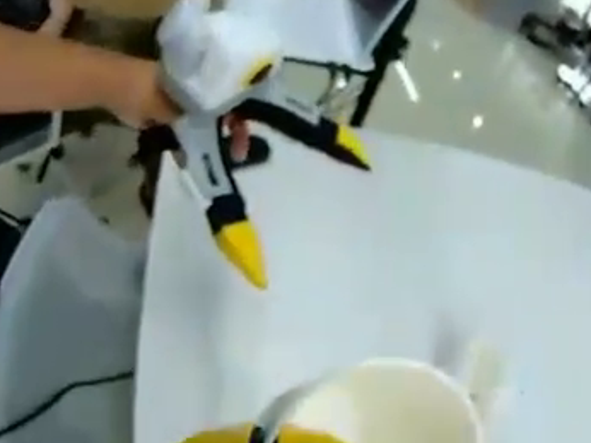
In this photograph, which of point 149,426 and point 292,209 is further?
point 292,209

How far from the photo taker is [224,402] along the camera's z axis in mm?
385

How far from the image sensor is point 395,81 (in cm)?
251.0

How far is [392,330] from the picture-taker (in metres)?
0.482

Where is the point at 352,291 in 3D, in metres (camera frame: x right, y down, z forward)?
(0.082, 0.097, 0.501)

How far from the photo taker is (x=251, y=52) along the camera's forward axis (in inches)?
8.28

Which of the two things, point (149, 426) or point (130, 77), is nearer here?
point (130, 77)

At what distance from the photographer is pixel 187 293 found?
447mm

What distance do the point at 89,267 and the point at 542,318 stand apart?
75.0cm

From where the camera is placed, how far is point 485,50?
3.373 m

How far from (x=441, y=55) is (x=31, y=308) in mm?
3552

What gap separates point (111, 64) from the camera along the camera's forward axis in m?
0.245

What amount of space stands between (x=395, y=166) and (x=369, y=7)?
0.293 metres

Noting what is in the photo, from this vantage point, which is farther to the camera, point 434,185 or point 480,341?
point 434,185

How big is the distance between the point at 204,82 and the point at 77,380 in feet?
1.086

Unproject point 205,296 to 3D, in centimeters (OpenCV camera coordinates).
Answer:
(-11.5, 9.6, 45.0)

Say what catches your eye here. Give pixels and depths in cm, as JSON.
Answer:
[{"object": "laptop", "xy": [352, 5], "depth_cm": 61.2}, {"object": "white chair", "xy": [60, 346], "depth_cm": 30.4}]

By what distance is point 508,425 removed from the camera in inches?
17.27
